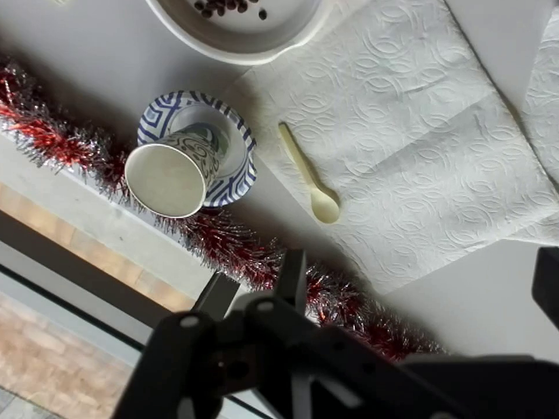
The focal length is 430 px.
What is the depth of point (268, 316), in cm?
11.2
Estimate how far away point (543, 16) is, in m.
0.434
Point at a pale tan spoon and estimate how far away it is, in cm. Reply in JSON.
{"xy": [324, 199], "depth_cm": 55.9}
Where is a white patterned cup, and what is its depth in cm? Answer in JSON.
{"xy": [172, 166], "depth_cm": 44.5}
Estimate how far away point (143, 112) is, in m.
0.533
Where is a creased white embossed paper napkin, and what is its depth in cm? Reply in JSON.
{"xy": [381, 93], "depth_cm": 48.4}
